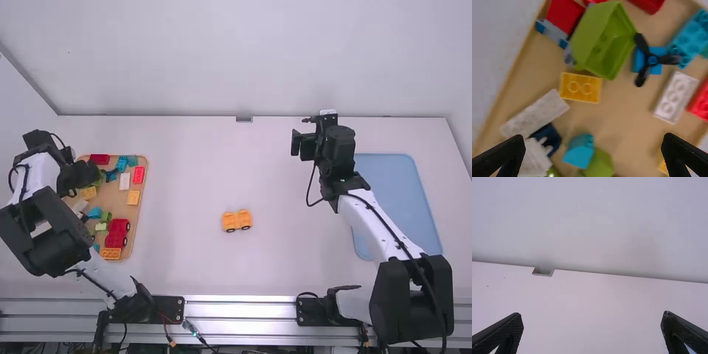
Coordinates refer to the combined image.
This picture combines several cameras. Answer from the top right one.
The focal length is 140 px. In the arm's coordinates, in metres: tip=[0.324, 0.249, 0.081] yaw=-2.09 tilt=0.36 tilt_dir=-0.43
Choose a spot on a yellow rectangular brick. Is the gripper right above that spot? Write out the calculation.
Yellow rectangular brick: at (580, 87)
Going straight down, the gripper lands at: (596, 107)
Gap right in the picture ~ -0.019 m
Gap up in the picture ~ 0.029 m
Picture right, in the arm's axes = (cos(yaw), sin(yaw)) = (cos(-2.09), sin(-2.09)) = (-0.496, -0.868)
Picture up, in the arm's axes = (-sin(yaw), cos(yaw)) = (0.868, -0.496)
Move = gap right * picture right + gap up * picture up = -0.019 * (-0.496, -0.868) + 0.029 * (0.868, -0.496) = (0.035, 0.002) m
New position = tip + move = (0.324, 0.249) + (0.035, 0.002) = (0.359, 0.251) m
Distance to move = sqrt(0.035**2 + 0.002**2) = 0.035 m
Lined up (within 0.02 m)? 0.035 >= 0.02, so no
